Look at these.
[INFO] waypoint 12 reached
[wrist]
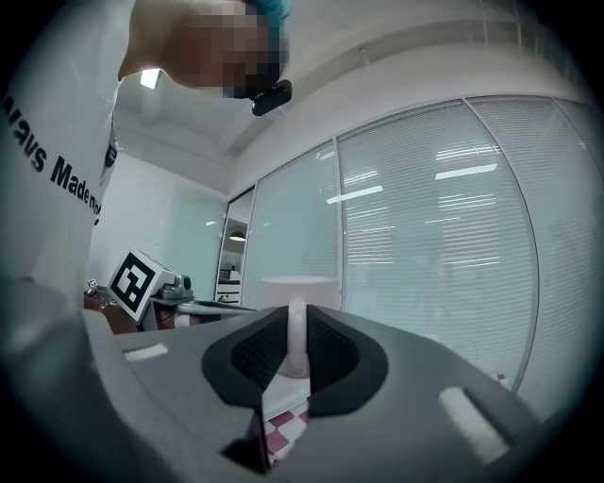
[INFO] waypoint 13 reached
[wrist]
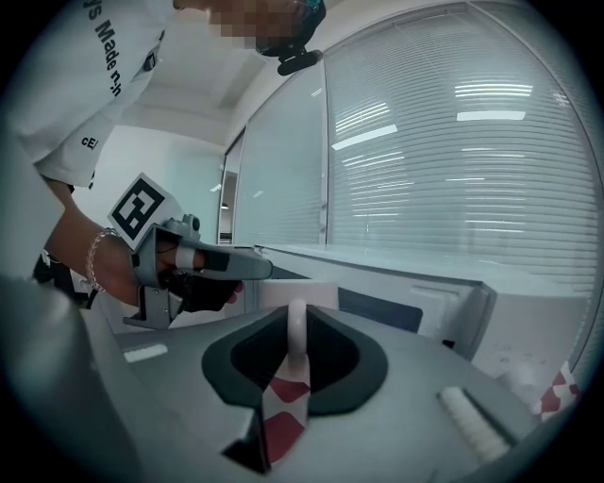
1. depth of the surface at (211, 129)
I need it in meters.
2.15 m.
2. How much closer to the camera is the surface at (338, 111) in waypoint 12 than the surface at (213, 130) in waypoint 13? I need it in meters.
0.88 m.
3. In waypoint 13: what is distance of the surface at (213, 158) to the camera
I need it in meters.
2.15 m.
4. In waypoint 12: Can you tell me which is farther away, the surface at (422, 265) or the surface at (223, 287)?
The surface at (223, 287).
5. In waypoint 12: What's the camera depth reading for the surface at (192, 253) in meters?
2.11 m.
